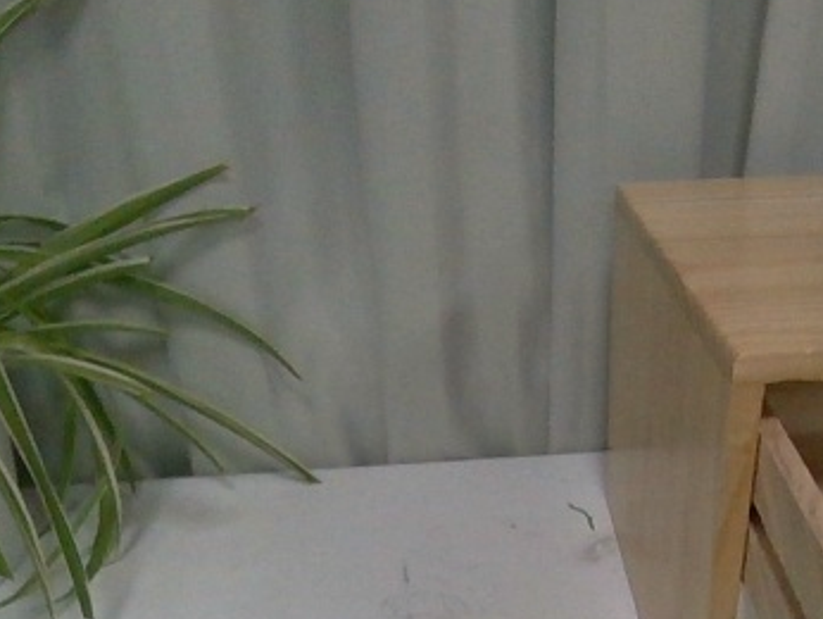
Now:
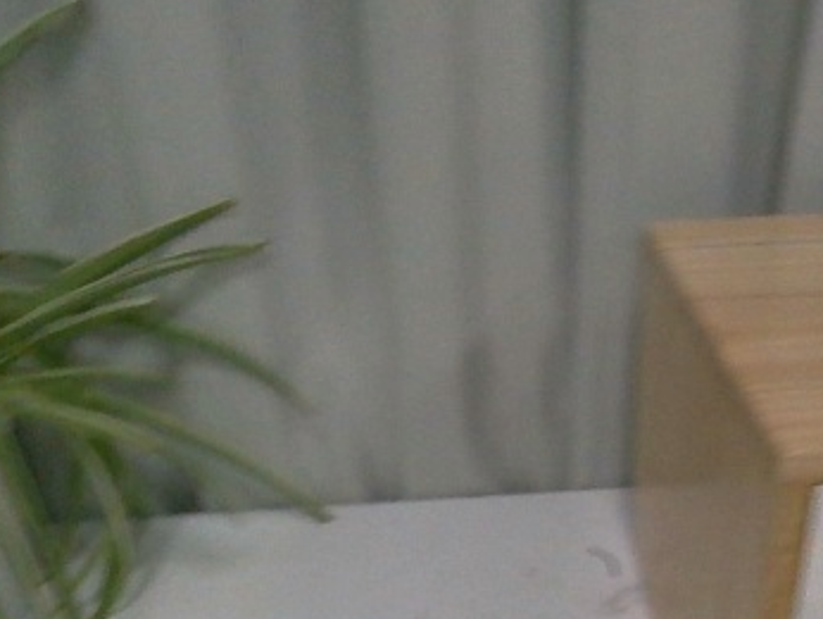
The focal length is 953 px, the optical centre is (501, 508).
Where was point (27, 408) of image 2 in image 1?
[26, 359]
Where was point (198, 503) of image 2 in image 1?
[189, 467]
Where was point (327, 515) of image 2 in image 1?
[314, 477]
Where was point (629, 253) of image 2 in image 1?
[603, 218]
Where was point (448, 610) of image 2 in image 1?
[430, 560]
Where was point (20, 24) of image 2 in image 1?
out of view
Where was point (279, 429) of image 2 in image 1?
[267, 392]
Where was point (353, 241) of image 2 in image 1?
[339, 207]
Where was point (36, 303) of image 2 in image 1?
[35, 261]
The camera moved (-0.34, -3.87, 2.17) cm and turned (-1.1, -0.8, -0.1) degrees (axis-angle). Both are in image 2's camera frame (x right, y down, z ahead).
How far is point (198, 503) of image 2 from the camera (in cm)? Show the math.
Match in image 1: (189, 467)
Lens distortion: small
Without the rotation = (189, 467) rotated by (1.1, 0.8, 0.1) degrees = (203, 448)
Parallax in y = 448 - 503 = -55 px
Pixels from centre = 448 - 508 = -60 px
Depth = (focal length * move down - pixels from centre * move ahead) / parallax = (953 * (-3.87) - (-60) * 2.17) / (-55) = (-3688.11 - (-130.2)) / (-55) = -3557.91 / (-55) = 64.7 cm
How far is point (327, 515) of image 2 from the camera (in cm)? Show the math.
Match in image 1: (314, 477)
Lens distortion: small
Without the rotation = (314, 477) rotated by (1.1, 0.8, 0.1) degrees = (328, 458)
Parallax in y = 458 - 515 = -57 px
Pixels from centre = 458 - 508 = -50 px
Depth = (focal length * move down - pixels from centre * move ahead) / parallax = (953 * (-3.87) - (-50) * 2.17) / (-57) = (-3688.11 - (-108.5)) / (-57) = -3579.61 / (-57) = 62.8 cm
